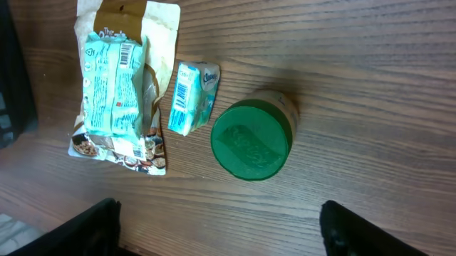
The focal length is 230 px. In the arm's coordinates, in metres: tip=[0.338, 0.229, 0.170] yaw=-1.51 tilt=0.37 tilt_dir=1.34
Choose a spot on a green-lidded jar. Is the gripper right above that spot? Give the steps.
Green-lidded jar: at (254, 130)
Spot straight below the gripper: (268, 136)
Offset right in the image ≈ -0.012 m
Offset up in the image ≈ 0.004 m
Image right, in the arm's axes = (cos(yaw), sin(yaw)) = (cos(-1.51), sin(-1.51)) = (0.061, -0.998)
Image up, in the arm's axes = (-sin(yaw), cos(yaw)) = (0.998, 0.061)
Move = offset right · image right + offset up · image up = -0.012 · (0.061, -0.998) + 0.004 · (0.998, 0.061) = (0.003, 0.012) m
New position = tip + move = (0.338, 0.229) + (0.003, 0.012) = (0.341, 0.241) m
Length of the move = √(0.003² + 0.012²) = 0.012 m
Lined up (within 0.02 m)? 0.012 < 0.02, so yes
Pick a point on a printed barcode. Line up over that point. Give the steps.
Printed barcode: at (125, 46)
Spot straight below the gripper: (268, 136)
Offset right in the image ≈ -0.179 m
Offset up in the image ≈ 0.066 m
Image right, in the arm's axes = (cos(yaw), sin(yaw)) = (cos(-1.51), sin(-1.51)) = (0.061, -0.998)
Image up, in the arm's axes = (-sin(yaw), cos(yaw)) = (0.998, 0.061)
Move = offset right · image right + offset up · image up = -0.179 · (0.061, -0.998) + 0.066 · (0.998, 0.061) = (0.055, 0.183) m
New position = tip + move = (0.338, 0.229) + (0.055, 0.183) = (0.393, 0.412) m
Length of the move = √(0.055² + 0.183²) = 0.191 m
Lined up already (within 0.02 m)? 0.191 ≥ 0.02, so no
